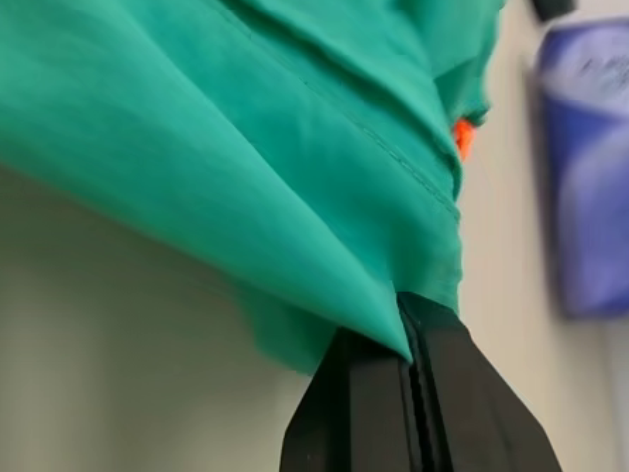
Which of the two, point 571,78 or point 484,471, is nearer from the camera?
point 484,471

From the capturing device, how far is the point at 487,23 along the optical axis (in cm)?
13.9

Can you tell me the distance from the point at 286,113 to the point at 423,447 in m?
0.053

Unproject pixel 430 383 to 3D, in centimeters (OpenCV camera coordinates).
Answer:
(1.5, 1.9, 6.8)

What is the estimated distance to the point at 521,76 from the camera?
1.626ft

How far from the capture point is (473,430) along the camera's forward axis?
63 millimetres

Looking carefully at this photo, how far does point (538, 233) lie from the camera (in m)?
0.454

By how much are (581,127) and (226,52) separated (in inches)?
16.82

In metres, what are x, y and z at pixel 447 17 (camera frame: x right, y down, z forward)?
(0.029, -0.048, 0.122)

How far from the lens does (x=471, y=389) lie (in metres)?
0.067

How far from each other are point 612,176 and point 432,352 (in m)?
0.423

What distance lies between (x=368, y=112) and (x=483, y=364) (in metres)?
0.046

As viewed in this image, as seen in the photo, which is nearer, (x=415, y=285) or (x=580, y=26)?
(x=415, y=285)

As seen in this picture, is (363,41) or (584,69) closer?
(363,41)

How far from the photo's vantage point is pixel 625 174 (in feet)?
1.399

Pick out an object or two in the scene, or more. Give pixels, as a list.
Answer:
- fabric [213,102]

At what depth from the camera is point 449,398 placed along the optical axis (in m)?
0.066

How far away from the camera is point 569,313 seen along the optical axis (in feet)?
1.410
